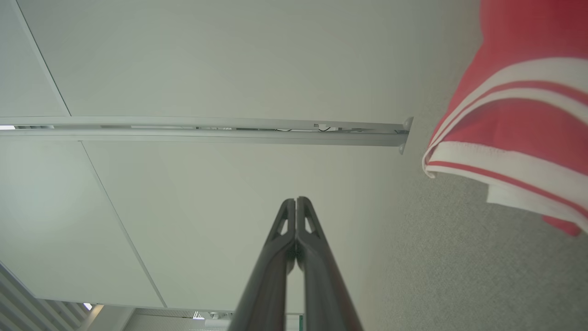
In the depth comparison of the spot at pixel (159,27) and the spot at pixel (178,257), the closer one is the spot at pixel (159,27).
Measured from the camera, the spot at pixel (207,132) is 63.2 cm away.
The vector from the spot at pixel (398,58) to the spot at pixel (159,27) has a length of 57.0 cm.
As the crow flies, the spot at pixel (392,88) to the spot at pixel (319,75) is 18.8 cm.
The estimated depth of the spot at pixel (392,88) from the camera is 57.6 cm.
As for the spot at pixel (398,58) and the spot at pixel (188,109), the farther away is the spot at pixel (188,109).
